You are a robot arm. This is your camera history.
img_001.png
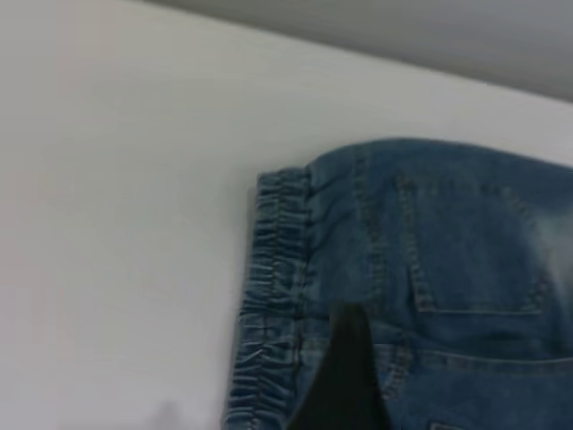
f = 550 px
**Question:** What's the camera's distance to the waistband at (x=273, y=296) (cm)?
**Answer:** roughly 38.3 cm

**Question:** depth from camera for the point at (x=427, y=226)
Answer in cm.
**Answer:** roughly 45.0 cm

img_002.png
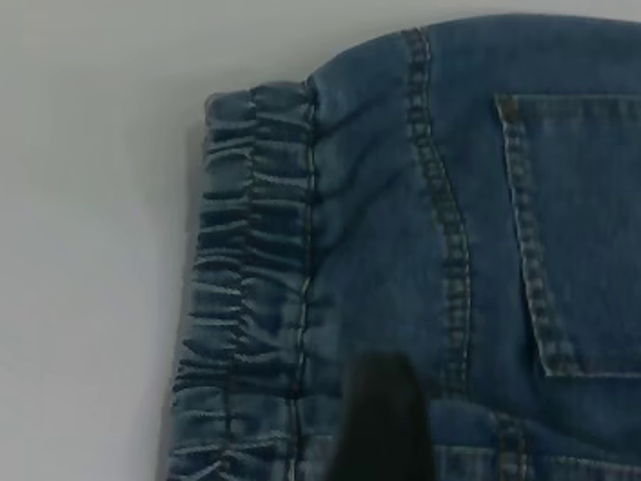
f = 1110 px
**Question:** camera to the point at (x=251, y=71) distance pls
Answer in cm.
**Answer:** roughly 44.2 cm

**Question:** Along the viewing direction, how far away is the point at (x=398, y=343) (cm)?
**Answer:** roughly 38.9 cm

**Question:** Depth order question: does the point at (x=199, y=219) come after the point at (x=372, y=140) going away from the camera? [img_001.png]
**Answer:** no

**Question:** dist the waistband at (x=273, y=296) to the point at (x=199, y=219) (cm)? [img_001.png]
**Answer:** roughly 8.4 cm

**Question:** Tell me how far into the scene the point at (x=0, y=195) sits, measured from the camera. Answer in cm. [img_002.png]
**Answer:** roughly 39.4 cm

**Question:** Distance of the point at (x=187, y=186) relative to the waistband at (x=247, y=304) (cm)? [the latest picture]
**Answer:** roughly 5.9 cm

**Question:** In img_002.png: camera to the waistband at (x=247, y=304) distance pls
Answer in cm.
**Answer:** roughly 38.2 cm

